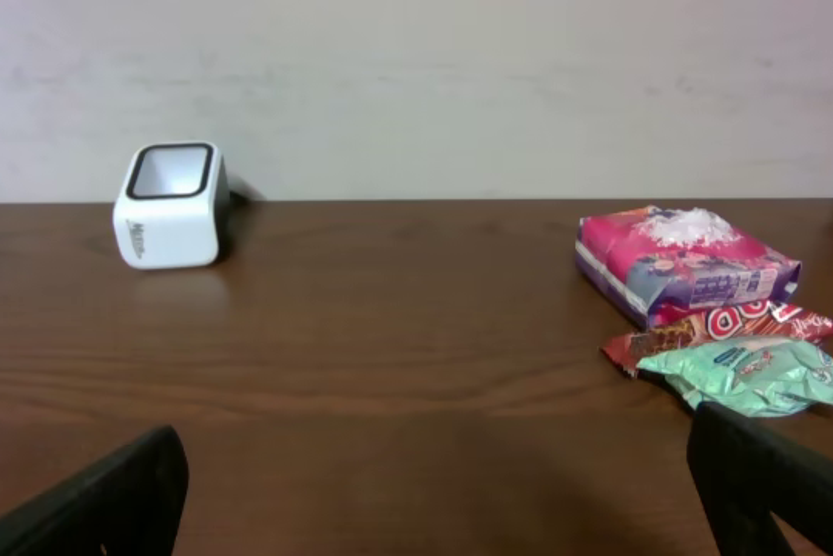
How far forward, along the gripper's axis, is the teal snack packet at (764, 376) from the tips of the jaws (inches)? 7.2 in
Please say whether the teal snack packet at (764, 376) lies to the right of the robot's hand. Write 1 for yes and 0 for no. 1
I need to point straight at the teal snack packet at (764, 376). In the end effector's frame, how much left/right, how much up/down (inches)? right 8.3 in / down 4.4 in
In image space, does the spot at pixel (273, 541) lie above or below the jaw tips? below
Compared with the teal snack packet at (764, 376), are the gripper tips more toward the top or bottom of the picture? bottom
